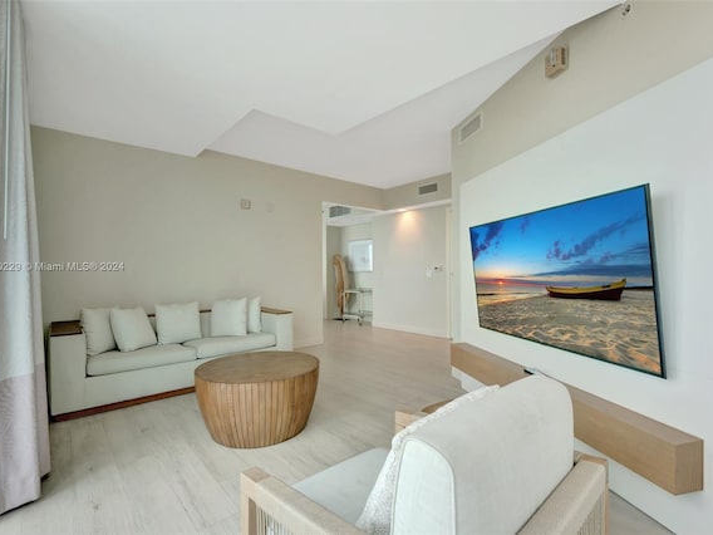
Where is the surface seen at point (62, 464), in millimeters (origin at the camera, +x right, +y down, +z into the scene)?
(-1891, 1263, 2361)

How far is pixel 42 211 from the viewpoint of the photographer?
3.63 meters

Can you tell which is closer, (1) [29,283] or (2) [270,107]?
(1) [29,283]

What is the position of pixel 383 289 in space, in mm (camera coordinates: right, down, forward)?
(580, 467, 7625)

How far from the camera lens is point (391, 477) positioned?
927mm

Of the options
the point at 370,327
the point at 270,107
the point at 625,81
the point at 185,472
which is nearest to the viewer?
the point at 625,81

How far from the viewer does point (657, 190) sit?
1.67 meters

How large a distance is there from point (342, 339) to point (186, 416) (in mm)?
3478

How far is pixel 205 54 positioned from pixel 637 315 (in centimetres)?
288

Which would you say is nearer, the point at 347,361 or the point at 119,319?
the point at 119,319

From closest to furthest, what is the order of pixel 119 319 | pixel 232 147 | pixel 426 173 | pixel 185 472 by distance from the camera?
pixel 185 472 < pixel 119 319 < pixel 232 147 < pixel 426 173

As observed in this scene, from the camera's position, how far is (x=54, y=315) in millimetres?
3695

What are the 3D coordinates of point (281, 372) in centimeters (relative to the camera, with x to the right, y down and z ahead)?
(-55, 78, 268)

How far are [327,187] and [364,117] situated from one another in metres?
2.98

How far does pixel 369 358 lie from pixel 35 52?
14.3 ft

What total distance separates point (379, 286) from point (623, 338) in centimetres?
598

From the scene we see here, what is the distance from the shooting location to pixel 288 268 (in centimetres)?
556

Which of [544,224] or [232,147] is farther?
[232,147]

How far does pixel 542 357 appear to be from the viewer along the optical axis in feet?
8.04

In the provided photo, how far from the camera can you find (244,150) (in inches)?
187

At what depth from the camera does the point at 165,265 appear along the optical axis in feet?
14.4

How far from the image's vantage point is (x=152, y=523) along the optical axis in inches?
70.3

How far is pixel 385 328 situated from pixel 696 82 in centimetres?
644
